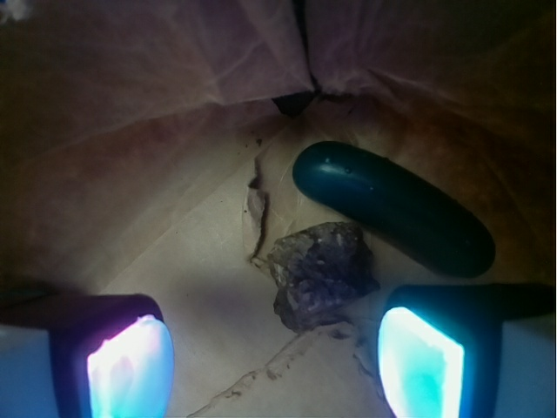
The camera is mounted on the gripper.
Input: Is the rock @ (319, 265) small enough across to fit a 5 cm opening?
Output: yes
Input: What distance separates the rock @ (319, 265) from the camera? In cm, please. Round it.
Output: 8
